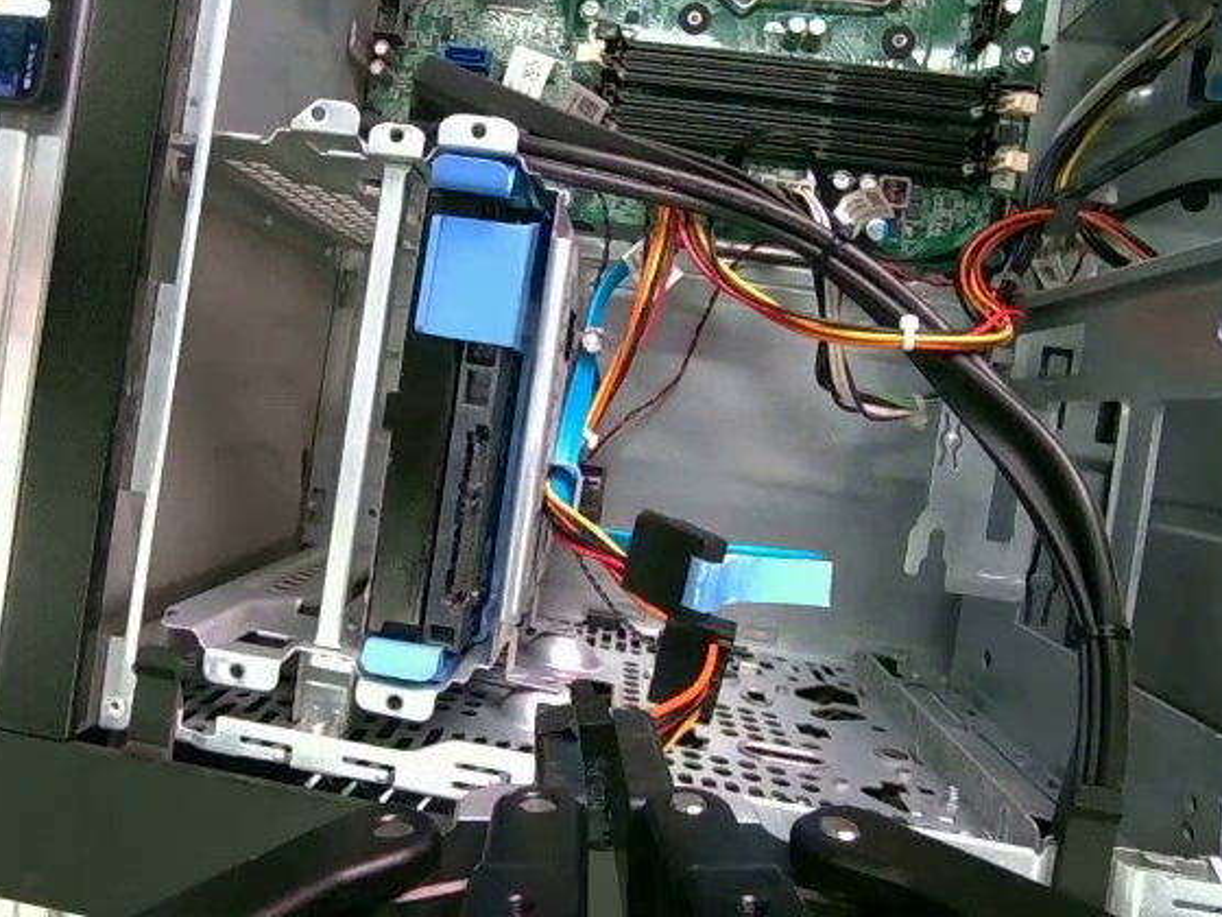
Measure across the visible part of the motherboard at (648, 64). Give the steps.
Actual span ≈ 24.3 cm
Endpoints: (367, 64), (1037, 64)
Span in the image = 1037 - 367 = 670 px
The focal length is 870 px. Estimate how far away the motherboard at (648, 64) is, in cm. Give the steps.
Distance from the camera = focal length × actual span / span in the image = 870 × 24.3 / 670 = 31.6 cm
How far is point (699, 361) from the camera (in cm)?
33.5
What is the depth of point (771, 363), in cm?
33.3
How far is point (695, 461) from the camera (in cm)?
33.4
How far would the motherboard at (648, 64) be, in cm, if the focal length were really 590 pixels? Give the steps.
Distance from the camera = focal length × actual span / span in the image = 590 × 24.3 / 670 = 21.4 cm
